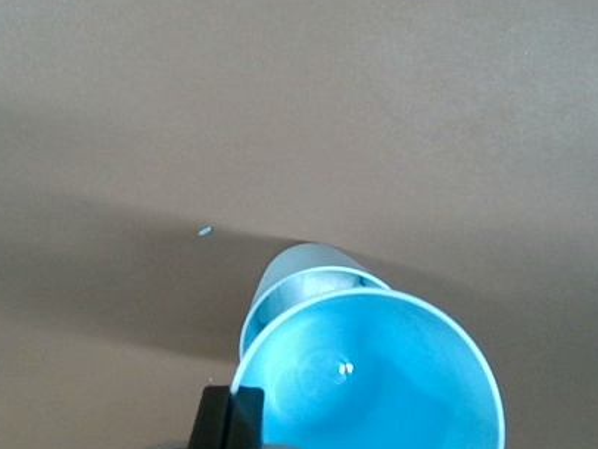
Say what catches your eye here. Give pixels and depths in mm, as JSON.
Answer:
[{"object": "paler cup", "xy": [301, 278], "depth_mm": 242}, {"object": "bright blue cup", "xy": [382, 404], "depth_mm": 207}]

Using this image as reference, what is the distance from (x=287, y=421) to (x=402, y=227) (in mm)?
139

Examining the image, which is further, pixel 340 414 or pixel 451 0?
pixel 451 0

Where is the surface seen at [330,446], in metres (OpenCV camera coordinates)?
(0.011, 0.081, 0.209)

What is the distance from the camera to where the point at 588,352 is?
34.3 cm

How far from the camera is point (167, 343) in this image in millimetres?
325

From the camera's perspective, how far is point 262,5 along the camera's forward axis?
291 mm

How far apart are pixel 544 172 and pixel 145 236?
0.729 feet

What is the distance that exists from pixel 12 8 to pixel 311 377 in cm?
23.6

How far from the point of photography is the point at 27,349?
1.053 feet

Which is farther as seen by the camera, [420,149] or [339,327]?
[420,149]

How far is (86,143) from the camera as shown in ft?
0.982

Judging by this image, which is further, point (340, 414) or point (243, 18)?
point (243, 18)

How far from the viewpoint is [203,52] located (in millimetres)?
294

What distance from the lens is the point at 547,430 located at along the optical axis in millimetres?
352

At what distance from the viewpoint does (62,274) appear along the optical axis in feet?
1.028

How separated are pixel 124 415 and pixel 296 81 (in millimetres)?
217

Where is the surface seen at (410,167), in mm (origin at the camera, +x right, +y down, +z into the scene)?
(60, -31, 314)
